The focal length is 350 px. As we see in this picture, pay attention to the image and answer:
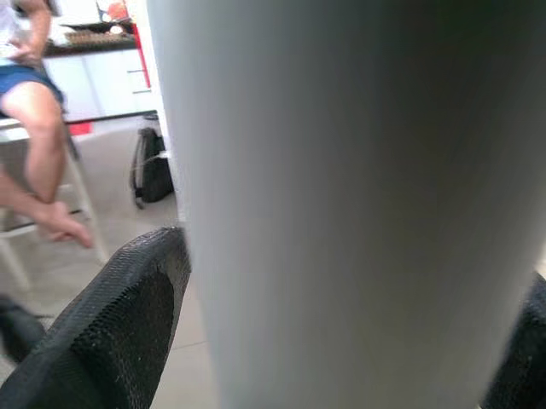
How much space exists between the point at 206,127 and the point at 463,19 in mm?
33

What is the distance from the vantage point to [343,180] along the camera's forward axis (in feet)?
0.146

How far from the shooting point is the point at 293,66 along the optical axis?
40 millimetres

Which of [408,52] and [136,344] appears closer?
[408,52]

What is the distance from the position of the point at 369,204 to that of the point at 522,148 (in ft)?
0.066

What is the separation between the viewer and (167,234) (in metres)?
0.079

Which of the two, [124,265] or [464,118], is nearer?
[464,118]

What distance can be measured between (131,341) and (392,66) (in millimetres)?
60

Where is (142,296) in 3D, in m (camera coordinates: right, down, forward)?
(-0.025, 0.018, 0.064)

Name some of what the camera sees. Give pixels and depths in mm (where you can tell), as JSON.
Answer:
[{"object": "dark bag", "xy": [152, 166]}, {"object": "leg", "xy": [358, 204], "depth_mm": 46}]

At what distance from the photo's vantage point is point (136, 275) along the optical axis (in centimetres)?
6.4

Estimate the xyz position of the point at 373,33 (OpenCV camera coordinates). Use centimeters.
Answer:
(1.0, -1.8, 3.7)

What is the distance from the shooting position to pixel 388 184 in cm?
4.4

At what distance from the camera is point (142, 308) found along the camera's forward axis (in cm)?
6.3

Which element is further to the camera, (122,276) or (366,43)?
(122,276)

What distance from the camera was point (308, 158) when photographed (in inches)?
1.75

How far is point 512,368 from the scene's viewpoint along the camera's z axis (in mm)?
61
